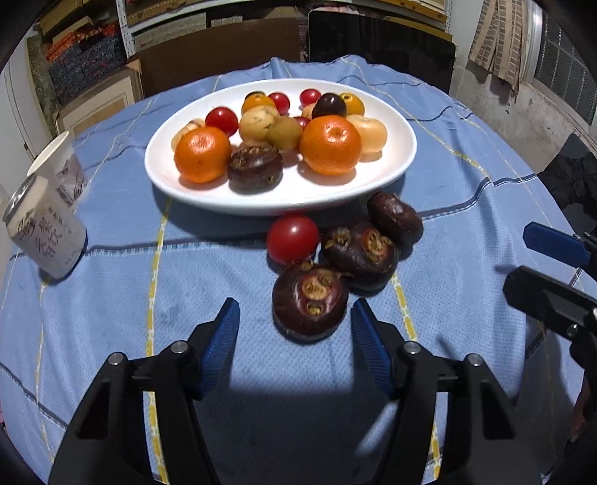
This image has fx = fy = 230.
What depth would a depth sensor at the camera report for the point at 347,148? 0.147 m
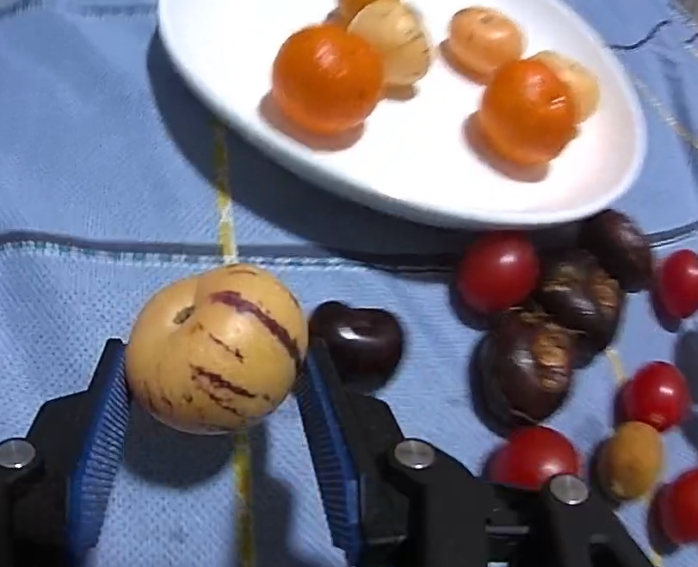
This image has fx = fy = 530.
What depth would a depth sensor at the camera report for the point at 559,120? 0.210 m
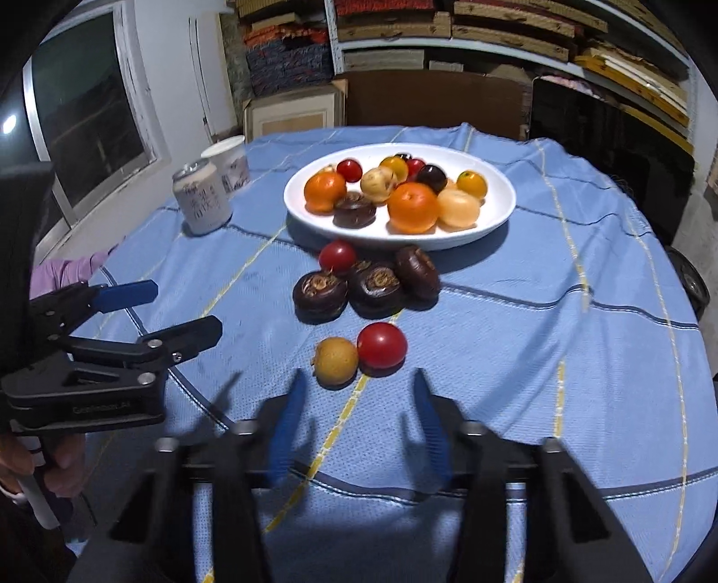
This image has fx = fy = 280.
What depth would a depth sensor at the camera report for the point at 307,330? 0.199 m
